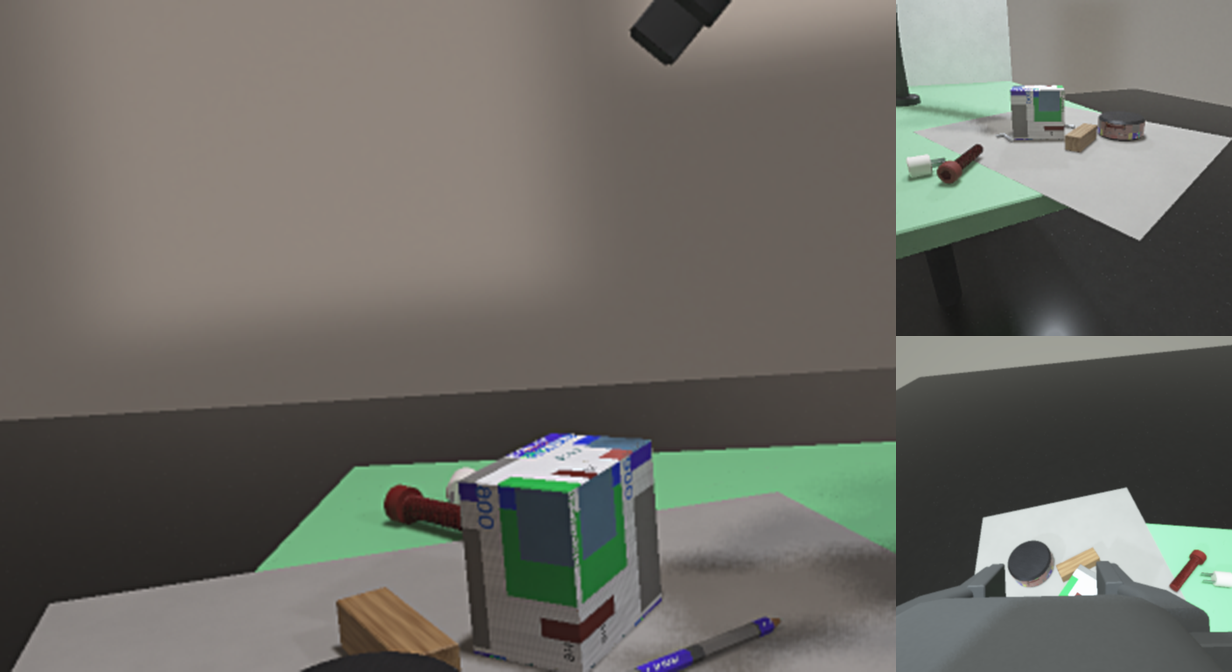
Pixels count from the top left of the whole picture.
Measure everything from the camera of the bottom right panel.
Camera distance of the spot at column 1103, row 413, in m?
2.448
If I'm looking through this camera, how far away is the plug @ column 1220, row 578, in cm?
34.2
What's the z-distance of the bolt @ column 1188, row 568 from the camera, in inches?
14.3
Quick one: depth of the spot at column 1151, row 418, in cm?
221.9
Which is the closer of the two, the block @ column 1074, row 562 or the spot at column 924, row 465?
block @ column 1074, row 562
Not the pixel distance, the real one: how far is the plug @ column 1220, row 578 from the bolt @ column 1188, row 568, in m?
0.046
